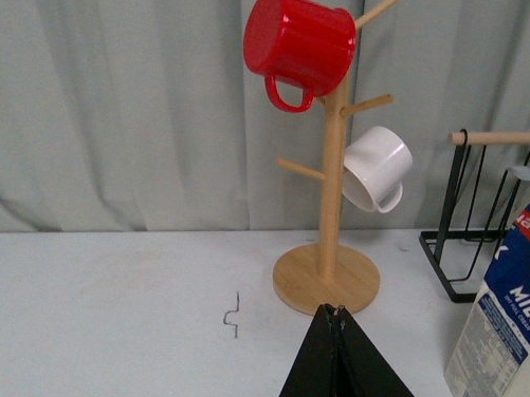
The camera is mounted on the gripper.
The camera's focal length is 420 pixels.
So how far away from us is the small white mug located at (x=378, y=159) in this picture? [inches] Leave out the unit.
16.7
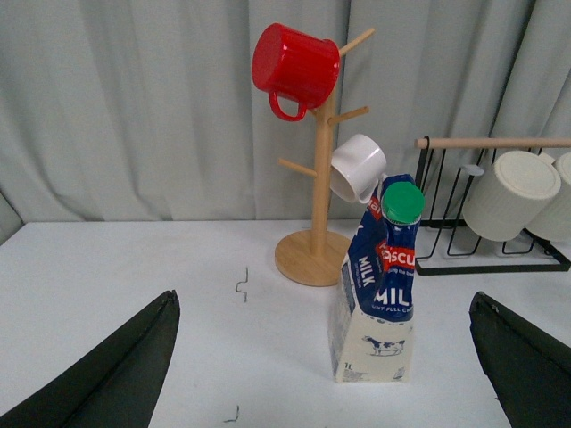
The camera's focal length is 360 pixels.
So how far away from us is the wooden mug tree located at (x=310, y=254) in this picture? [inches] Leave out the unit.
20.3
